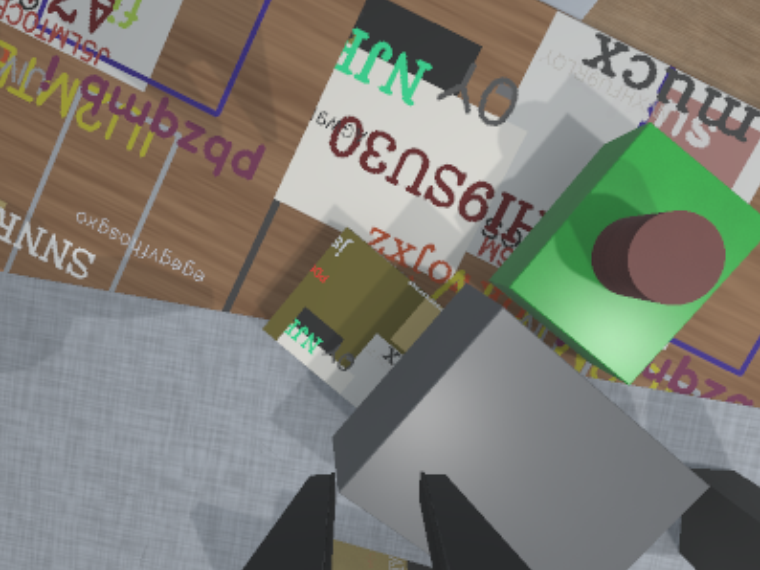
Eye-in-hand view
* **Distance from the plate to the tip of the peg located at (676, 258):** 0.036 m
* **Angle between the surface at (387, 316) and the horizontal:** 0°
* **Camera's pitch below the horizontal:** 86°
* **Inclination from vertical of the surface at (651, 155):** 90°
